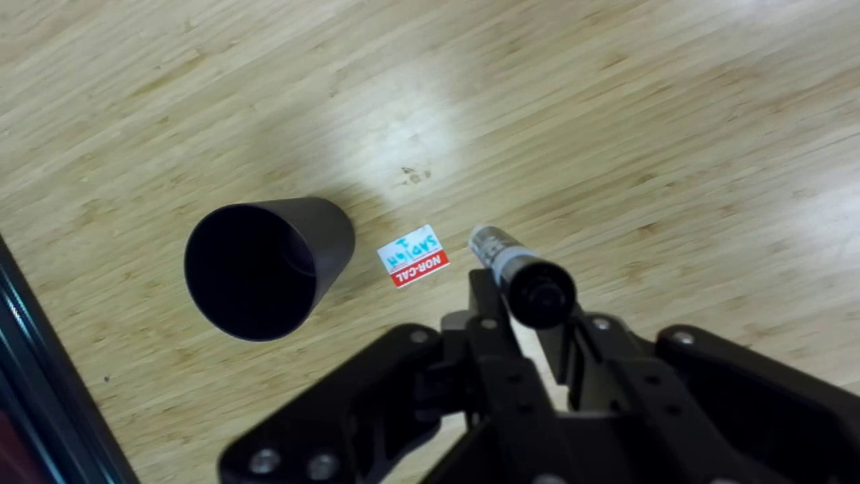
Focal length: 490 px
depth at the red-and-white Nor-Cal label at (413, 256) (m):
0.41
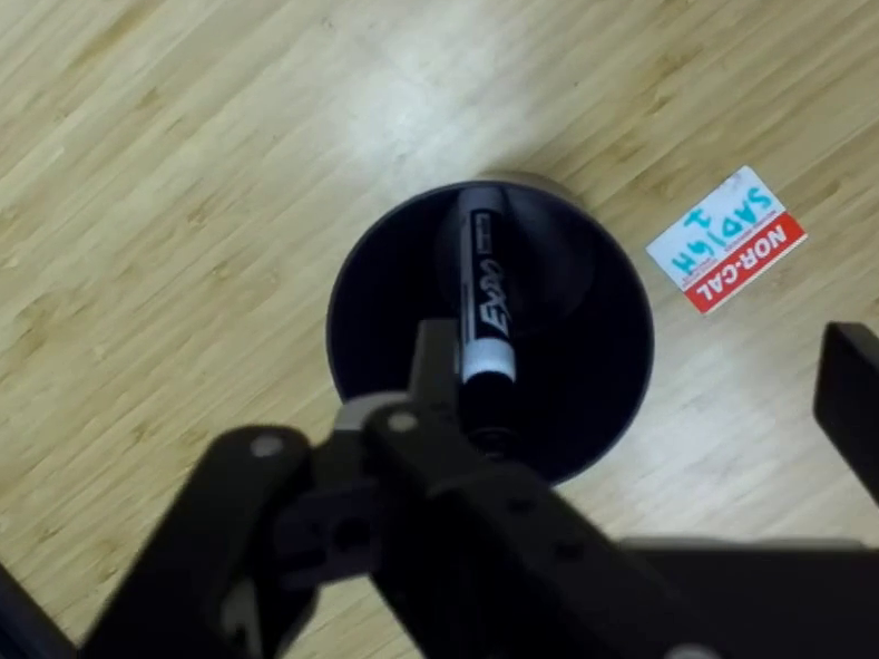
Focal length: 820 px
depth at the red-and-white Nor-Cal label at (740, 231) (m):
0.32
